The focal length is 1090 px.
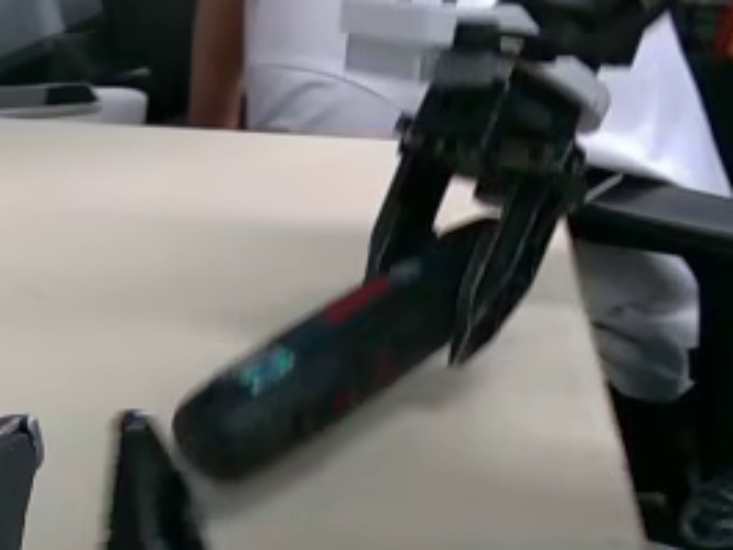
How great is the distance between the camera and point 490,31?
399 millimetres

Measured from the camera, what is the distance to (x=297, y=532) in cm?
35.0

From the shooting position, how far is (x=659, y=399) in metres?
0.994

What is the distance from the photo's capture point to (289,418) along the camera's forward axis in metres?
0.360

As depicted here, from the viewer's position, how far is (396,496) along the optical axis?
37.0cm

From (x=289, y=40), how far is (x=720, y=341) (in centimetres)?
43.1

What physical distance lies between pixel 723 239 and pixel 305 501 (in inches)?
22.44

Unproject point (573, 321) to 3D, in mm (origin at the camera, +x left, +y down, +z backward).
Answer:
(-91, 21, -489)

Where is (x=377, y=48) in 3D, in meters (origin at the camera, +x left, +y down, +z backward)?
(-0.004, -0.086, -0.428)

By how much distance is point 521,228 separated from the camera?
1.326ft

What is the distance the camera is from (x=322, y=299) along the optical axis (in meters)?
0.493

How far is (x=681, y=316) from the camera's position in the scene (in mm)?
943

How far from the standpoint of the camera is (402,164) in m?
0.441

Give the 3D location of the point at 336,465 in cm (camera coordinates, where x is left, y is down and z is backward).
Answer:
(1.1, 6.8, -38.5)
